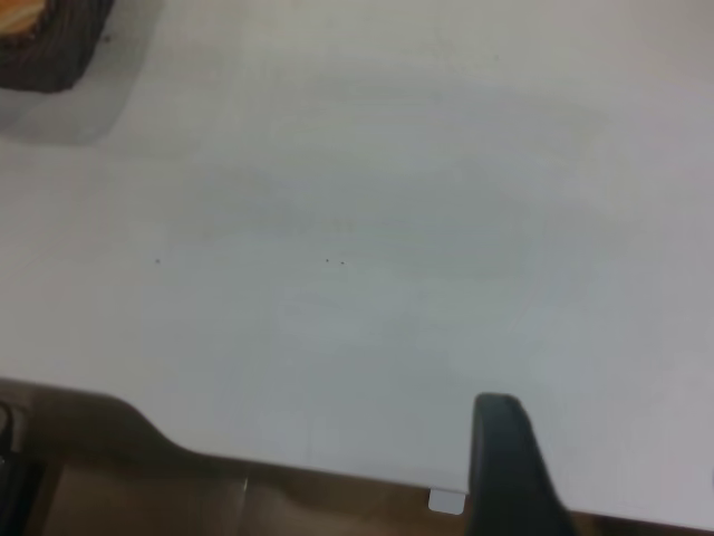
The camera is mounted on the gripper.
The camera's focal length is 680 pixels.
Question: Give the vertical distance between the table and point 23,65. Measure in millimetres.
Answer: 75 millimetres.

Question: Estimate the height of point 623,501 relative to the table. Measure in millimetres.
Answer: 0 millimetres.

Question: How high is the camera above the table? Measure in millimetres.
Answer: 410 millimetres.

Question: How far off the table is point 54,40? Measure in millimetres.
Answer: 81 millimetres.

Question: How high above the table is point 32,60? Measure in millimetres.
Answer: 78 millimetres.

